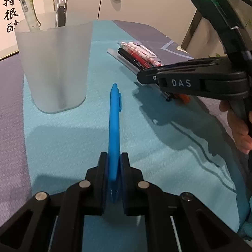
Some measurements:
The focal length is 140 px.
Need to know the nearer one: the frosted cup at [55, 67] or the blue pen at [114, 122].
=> The frosted cup
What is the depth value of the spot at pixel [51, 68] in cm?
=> 9.6 centimeters
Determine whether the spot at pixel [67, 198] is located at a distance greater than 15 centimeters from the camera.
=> No
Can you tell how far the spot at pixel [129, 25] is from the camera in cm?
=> 37.1 centimeters
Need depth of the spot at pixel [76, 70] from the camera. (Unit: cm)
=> 11.4 centimeters
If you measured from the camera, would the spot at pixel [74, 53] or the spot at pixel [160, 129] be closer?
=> The spot at pixel [74, 53]
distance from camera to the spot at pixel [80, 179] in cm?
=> 11.3 centimeters
